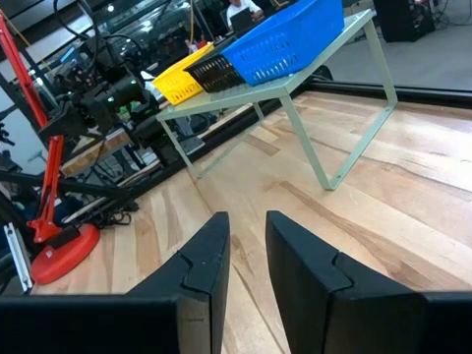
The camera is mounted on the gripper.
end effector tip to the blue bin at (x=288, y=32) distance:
34.7 centimeters
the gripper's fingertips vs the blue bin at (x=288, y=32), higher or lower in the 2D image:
lower
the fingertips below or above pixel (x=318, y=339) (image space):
above
